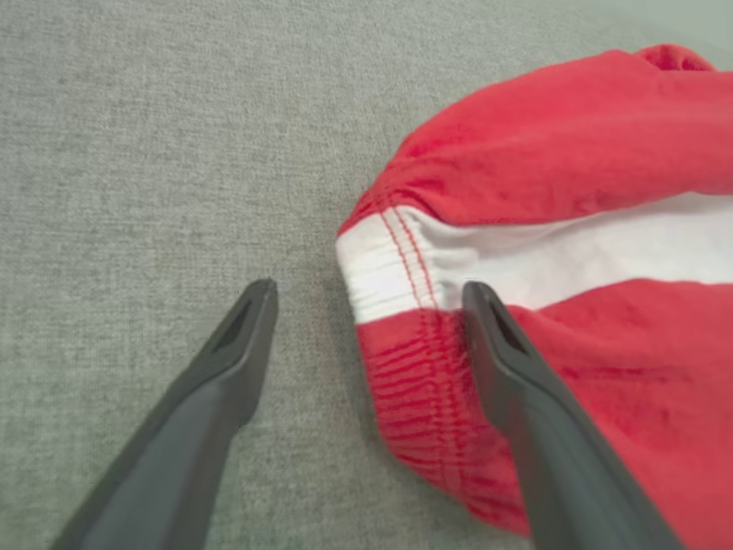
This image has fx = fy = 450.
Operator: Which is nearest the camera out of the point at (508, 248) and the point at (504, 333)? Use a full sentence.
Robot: Between the point at (504, 333) and the point at (508, 248), the nearer to the camera turns out to be the point at (504, 333).
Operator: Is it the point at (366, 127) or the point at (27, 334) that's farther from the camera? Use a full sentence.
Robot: Of the point at (366, 127) and the point at (27, 334), the camera is farther from the point at (366, 127).
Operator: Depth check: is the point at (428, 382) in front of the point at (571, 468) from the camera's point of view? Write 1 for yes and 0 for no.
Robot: 0
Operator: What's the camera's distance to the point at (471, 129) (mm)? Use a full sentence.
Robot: The estimated depth of the point at (471, 129) from the camera is 120 millimetres.
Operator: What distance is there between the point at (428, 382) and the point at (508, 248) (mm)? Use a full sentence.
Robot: Measured point to point, the point at (428, 382) and the point at (508, 248) are 44 millimetres apart.
